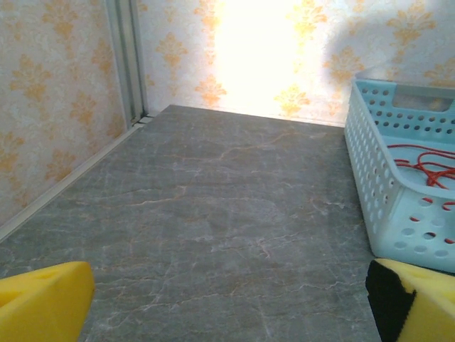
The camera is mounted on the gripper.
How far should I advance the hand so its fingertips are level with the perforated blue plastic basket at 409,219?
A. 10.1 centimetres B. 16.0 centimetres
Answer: A. 10.1 centimetres
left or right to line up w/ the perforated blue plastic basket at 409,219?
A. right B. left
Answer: A. right
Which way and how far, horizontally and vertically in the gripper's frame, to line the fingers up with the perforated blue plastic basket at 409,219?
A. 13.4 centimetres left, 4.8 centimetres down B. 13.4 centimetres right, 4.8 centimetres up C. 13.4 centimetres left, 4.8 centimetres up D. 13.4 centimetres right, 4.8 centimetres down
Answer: D. 13.4 centimetres right, 4.8 centimetres down
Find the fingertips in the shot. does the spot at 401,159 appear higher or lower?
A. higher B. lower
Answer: A. higher
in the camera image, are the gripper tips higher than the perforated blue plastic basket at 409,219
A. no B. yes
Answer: A. no
